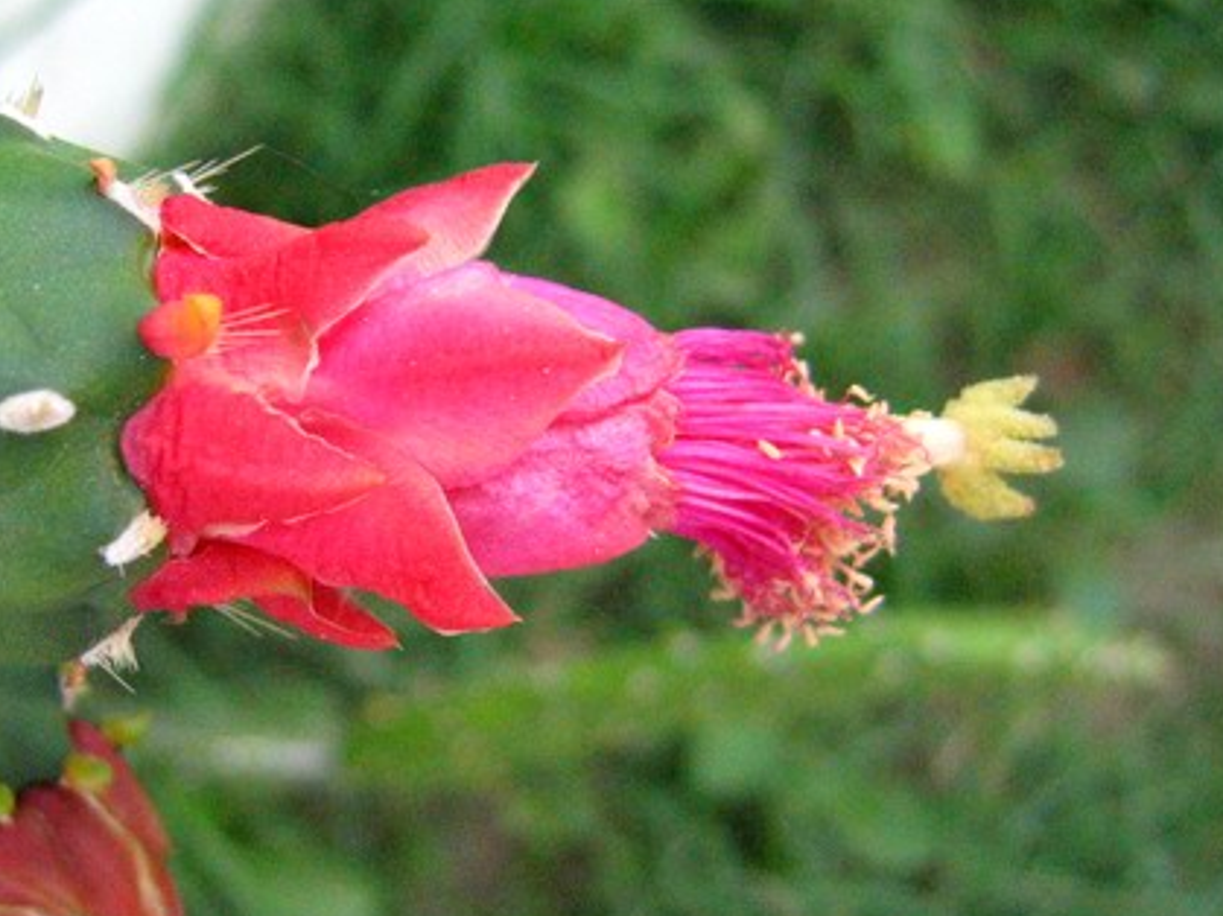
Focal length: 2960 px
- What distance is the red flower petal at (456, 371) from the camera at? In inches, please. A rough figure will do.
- 7 inches.
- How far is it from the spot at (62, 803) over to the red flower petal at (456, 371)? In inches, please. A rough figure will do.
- 2 inches.
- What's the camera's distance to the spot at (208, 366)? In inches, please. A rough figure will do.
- 7 inches.
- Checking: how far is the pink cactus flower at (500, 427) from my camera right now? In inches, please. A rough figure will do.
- 7 inches.
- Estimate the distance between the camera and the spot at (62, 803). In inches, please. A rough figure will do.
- 8 inches.
